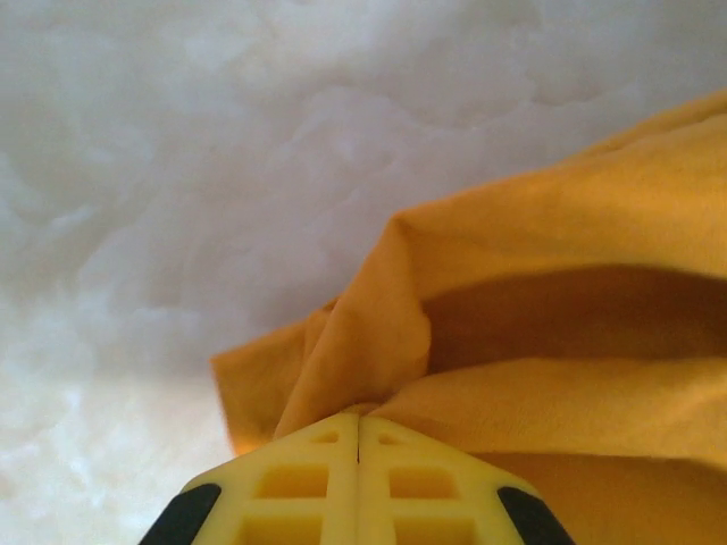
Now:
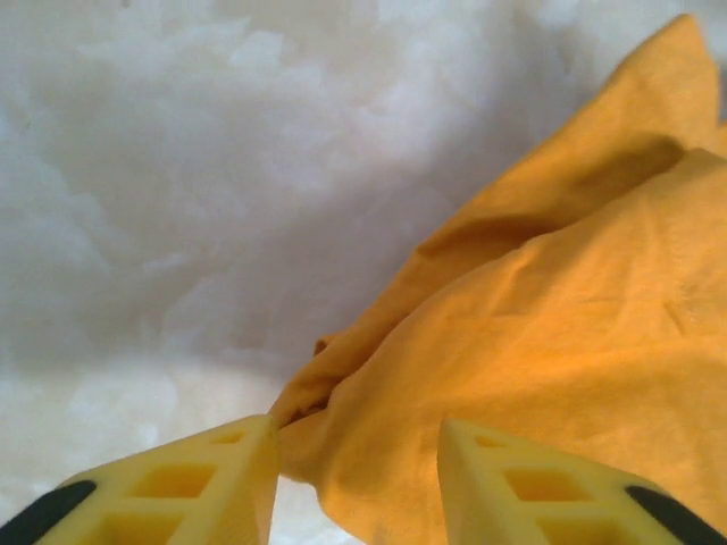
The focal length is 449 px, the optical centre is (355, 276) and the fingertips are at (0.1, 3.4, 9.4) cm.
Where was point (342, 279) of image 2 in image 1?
[265, 222]
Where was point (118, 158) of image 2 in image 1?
[20, 107]
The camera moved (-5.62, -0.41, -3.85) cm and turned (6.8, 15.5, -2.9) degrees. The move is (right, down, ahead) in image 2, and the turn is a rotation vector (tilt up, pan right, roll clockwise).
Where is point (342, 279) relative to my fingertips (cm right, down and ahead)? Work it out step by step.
Match in image 1: (265, 222)
Lens distortion: small
Corrected for the turn = (265, 222) rotated by (-6.8, -15.5, 2.9) degrees = (131, 265)
Shift in x = 131 - 342 = -211 px
Pixels from centre = 131 - 355 = -224 px
Depth = (focal length * move right - pixels from centre * move ahead) / shift = (449 * (-5.62) - (-224) * (-3.85)) / (-211) = (-2523.38 - 862.4) / (-211) = -3385.78 / (-211) = 16.0 cm
Right of the camera = (x - centre x) * depth / focal length = (342 - 355) * 16.0 / 449 = -0.5 cm
Down from the camera = (y - centre y) * depth / focal length = (279 - 276) * 16.0 / 449 = 0.1 cm
From the fingertips = (right, down, depth) - fingertips = (-0.5, 0.1, 16.0) - (0.1, 3.4, 9.4) = (-0.6, -3.3, 6.6) cm
Would the fingertips close on that exact spot? no
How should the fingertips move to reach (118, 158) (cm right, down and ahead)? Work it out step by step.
Match in image 1: (20, 107)
Lens distortion: small
Corrected for the turn = (20, 107) rotated by (-6.8, -15.5, 2.9) degrees = (-188, 102)
Shift in x = -188 - 118 = -306 px
Pixels from centre = -188 - 355 = -543 px
Depth = (focal length * move right - pixels from centre * move ahead) / shift = (449 * (-5.62) - (-543) * (-3.85)) / (-306) = (-2523.38 - 2090.55) / (-306) = -4613.93 / (-306) = 15.1 cm
Right of the camera = (x - centre x) * depth / focal length = (118 - 355) * 15.1 / 449 = -8.0 cm
Down from the camera = (y - centre y) * depth / focal length = (158 - 276) * 15.1 / 449 = -4.0 cm
From the fingertips = (right, down, depth) - fingertips = (-8.0, -4.0, 15.1) - (0.1, 3.4, 9.4) = (-8.1, -7.4, 5.7) cm
Would the fingertips close on that exact spot? no
